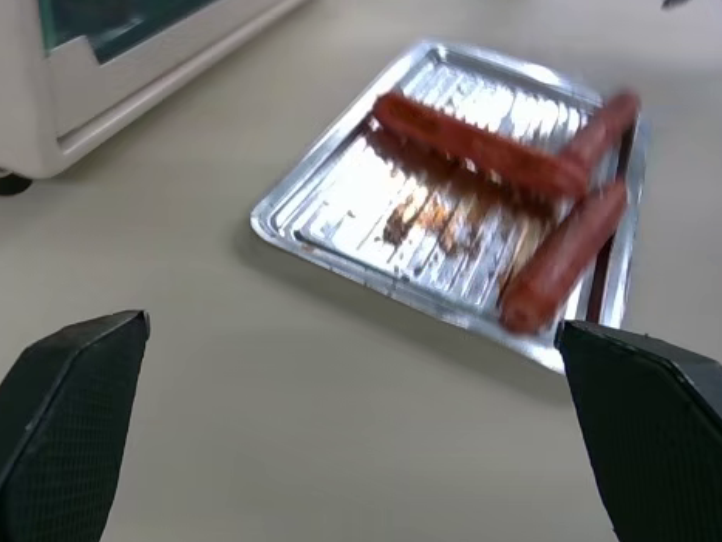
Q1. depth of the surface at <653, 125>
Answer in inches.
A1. 13

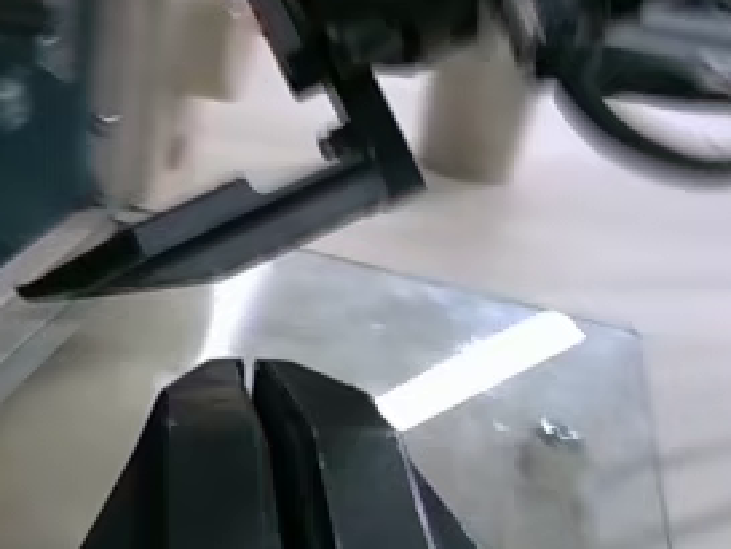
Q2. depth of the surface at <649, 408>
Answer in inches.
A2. 13

